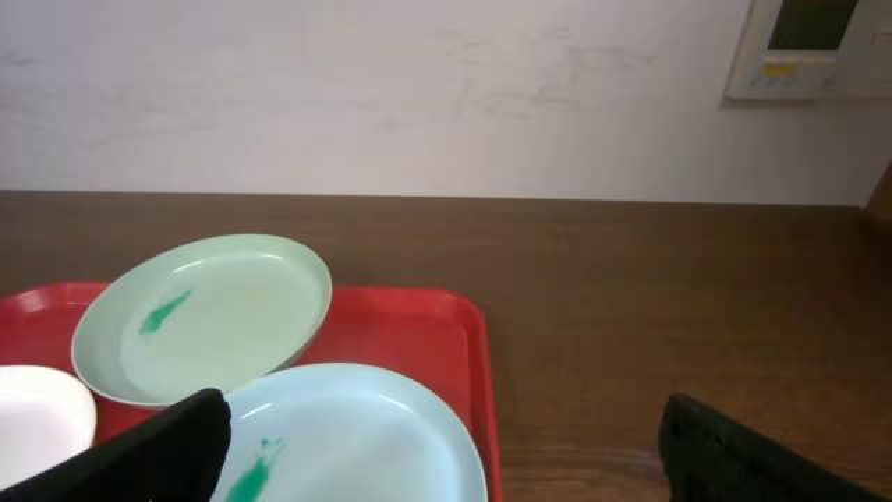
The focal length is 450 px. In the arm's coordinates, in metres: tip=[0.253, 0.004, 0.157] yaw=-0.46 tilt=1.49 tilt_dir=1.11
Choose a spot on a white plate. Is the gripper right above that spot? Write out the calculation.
White plate: at (349, 434)
Where the gripper would land: below the picture
Error right in the picture ≈ -0.059 m
Error up in the picture ≈ 0.125 m
Picture right, in the arm's axes = (cos(yaw), sin(yaw)) = (cos(-0.46), sin(-0.46)) = (0.896, -0.444)
Picture up, in the arm's axes = (-sin(yaw), cos(yaw)) = (0.444, 0.896)
Move = error right * picture right + error up * picture up = -0.059 * (0.896, -0.444) + 0.125 * (0.444, 0.896) = (0.003, 0.138) m
New position = tip + move = (0.253, 0.004) + (0.003, 0.138) = (0.256, 0.142) m
Length of the move = sqrt(0.003^2 + 0.138^2) = 0.138 m
Lined up (within 0.02 m)? 0.138 >= 0.02, so no
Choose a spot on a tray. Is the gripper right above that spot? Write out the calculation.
Tray: at (410, 332)
Where the gripper would land: below the picture
Error right in the picture ≈ -0.026 m
Error up in the picture ≈ 0.229 m
Picture right, in the arm's axes = (cos(yaw), sin(yaw)) = (cos(-0.46), sin(-0.46)) = (0.896, -0.444)
Picture up, in the arm's axes = (-sin(yaw), cos(yaw)) = (0.444, 0.896)
Move = error right * picture right + error up * picture up = -0.026 * (0.896, -0.444) + 0.229 * (0.444, 0.896) = (0.078, 0.217) m
New position = tip + move = (0.253, 0.004) + (0.078, 0.217) = (0.331, 0.221) m
Length of the move = sqrt(0.078^2 + 0.217^2) = 0.231 m
Lined up (within 0.02 m)? 0.231 >= 0.02, so no
